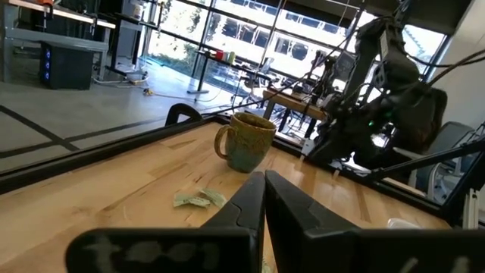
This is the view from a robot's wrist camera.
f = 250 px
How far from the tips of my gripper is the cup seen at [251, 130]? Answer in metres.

0.385

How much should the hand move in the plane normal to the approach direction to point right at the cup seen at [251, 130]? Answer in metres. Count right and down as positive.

[0.004, 0.096]

